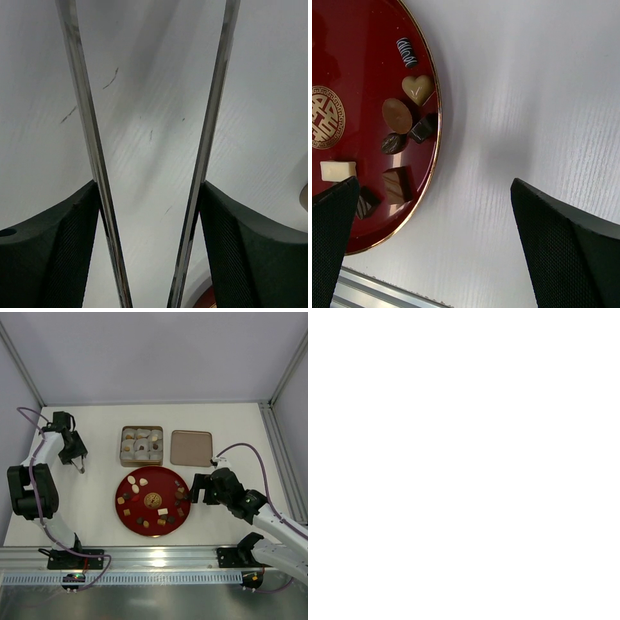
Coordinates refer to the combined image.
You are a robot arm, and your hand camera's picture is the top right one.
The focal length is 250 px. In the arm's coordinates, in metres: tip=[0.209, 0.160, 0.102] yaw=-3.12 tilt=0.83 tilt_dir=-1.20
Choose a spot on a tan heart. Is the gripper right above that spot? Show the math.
Tan heart: at (418, 88)
Where the gripper would land: (469, 163)
Offset right in the image ≈ -0.044 m
Offset up in the image ≈ 0.068 m
Image right, in the arm's axes = (cos(yaw), sin(yaw)) = (cos(-3.12), sin(-3.12)) = (-1.000, -0.022)
Image up, in the arm's axes = (-sin(yaw), cos(yaw)) = (0.022, -1.000)
Move = offset right × image right + offset up × image up = -0.044 × (-1.000, -0.022) + 0.068 × (0.022, -1.000) = (0.045, -0.067) m
Target = tip + move = (0.209, 0.160) + (0.045, -0.067) = (0.254, 0.093) m
Length of the move = √(0.045² + (-0.067)²) = 0.081 m
Lined up (within 0.02 m)? 0.081 ≥ 0.02, so no
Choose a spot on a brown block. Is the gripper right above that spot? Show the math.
Brown block: at (398, 185)
Where the gripper would land: (469, 163)
Offset right in the image ≈ -0.065 m
Offset up in the image ≈ -0.023 m
Image right, in the arm's axes = (cos(yaw), sin(yaw)) = (cos(-3.12), sin(-3.12)) = (-1.000, -0.022)
Image up, in the arm's axes = (-sin(yaw), cos(yaw)) = (0.022, -1.000)
Move = offset right × image right + offset up × image up = -0.065 × (-1.000, -0.022) + (-0.023) × (0.022, -1.000) = (0.064, 0.024) m
Target = tip + move = (0.209, 0.160) + (0.064, 0.024) = (0.273, 0.184) m
Length of the move = √(0.064² + 0.024²) = 0.068 m
Lined up (within 0.02 m)? 0.068 ≥ 0.02, so no
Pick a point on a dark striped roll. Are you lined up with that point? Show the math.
Dark striped roll: at (406, 51)
Where the gripper would land: (469, 163)
Offset right in the image ≈ -0.056 m
Offset up in the image ≈ 0.101 m
Image right, in the arm's axes = (cos(yaw), sin(yaw)) = (cos(-3.12), sin(-3.12)) = (-1.000, -0.022)
Image up, in the arm's axes = (-sin(yaw), cos(yaw)) = (0.022, -1.000)
Move = offset right × image right + offset up × image up = -0.056 × (-1.000, -0.022) + 0.101 × (0.022, -1.000) = (0.058, -0.100) m
Target = tip + move = (0.209, 0.160) + (0.058, -0.100) = (0.267, 0.060) m
Length of the move = √(0.058² + (-0.100)²) = 0.116 m
Lined up (within 0.02 m)? 0.116 ≥ 0.02, so no
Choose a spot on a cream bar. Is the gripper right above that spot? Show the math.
Cream bar: at (337, 171)
Where the gripper would land: (469, 163)
Offset right in the image ≈ -0.133 m
Offset up in the image ≈ -0.013 m
Image right, in the arm's axes = (cos(yaw), sin(yaw)) = (cos(-3.12), sin(-3.12)) = (-1.000, -0.022)
Image up, in the arm's axes = (-sin(yaw), cos(yaw)) = (0.022, -1.000)
Move = offset right × image right + offset up × image up = -0.133 × (-1.000, -0.022) + (-0.013) × (0.022, -1.000) = (0.133, 0.016) m
Target = tip + move = (0.209, 0.160) + (0.133, 0.016) = (0.342, 0.176) m
Length of the move = √(0.133² + 0.016²) = 0.134 m
Lined up (within 0.02 m)? 0.134 ≥ 0.02, so no
